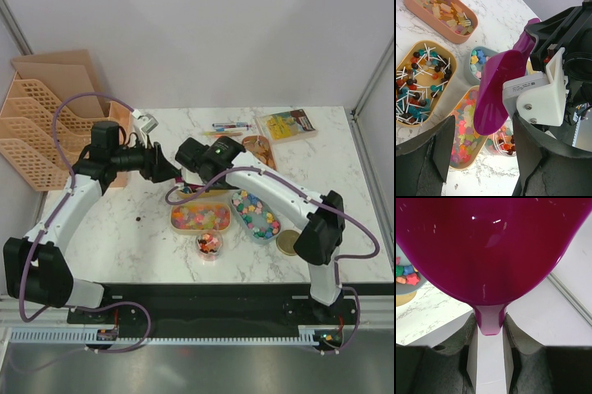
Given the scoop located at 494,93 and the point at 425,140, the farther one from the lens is the scoop located at 494,93.
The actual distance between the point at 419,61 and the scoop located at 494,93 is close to 25.1 cm.
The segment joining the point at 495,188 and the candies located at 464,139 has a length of 14.2 cm.
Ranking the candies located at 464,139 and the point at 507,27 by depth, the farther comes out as the point at 507,27.
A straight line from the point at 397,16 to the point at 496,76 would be 34.8 cm long.
